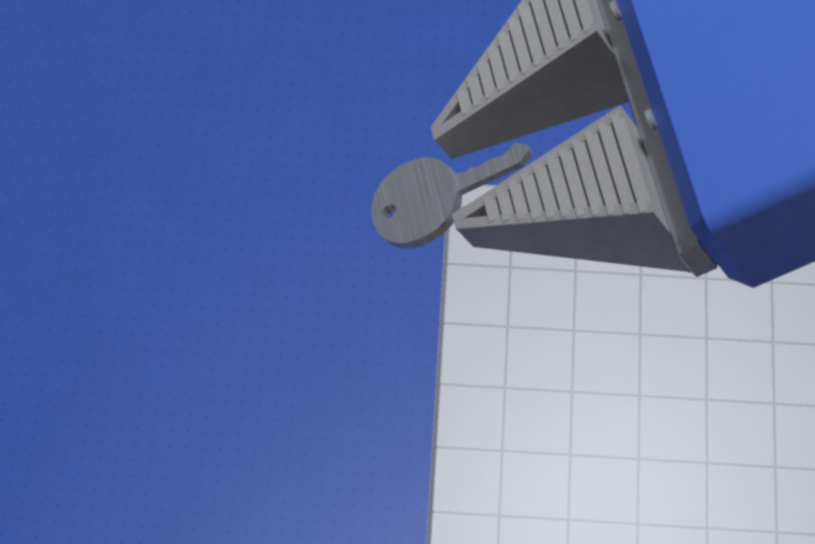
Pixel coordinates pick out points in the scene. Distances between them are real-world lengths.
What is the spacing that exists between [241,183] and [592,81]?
1.163 metres

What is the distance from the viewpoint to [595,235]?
461mm

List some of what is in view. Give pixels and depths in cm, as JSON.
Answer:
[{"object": "key", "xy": [432, 195], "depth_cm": 49.1}]

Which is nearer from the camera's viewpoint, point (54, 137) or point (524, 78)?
point (524, 78)

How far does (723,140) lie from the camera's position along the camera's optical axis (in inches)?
17.30

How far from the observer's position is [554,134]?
1.657 metres

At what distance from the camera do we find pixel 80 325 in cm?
158.0

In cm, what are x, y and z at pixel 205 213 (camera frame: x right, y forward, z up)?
(-16.4, 162.4, 4.7)

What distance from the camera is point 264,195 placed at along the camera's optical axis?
1631mm

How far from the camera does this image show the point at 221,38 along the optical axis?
169.7 cm

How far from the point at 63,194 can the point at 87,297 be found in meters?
0.097

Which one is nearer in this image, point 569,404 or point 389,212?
point 389,212

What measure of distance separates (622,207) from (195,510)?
110.4 centimetres

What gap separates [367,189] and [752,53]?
1.193m

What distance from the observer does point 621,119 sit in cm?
45.7

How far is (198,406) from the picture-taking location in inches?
61.04

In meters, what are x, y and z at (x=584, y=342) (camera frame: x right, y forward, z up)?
(0.072, 0.819, -0.029)

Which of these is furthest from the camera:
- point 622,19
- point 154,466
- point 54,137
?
point 54,137
